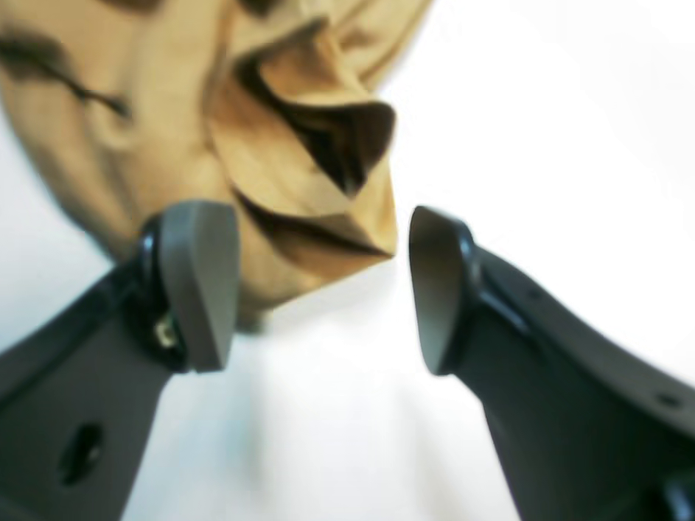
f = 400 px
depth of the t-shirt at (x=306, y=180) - 7 in.
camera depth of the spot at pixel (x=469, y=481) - 6 in.
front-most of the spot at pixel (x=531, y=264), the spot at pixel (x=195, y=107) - The spot at pixel (x=195, y=107).
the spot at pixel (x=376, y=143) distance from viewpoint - 6 in.
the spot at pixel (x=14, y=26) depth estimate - 6 in.
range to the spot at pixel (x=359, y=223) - 6 in.
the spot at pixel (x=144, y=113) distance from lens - 6 in.
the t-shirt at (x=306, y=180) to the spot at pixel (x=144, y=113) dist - 3 in.
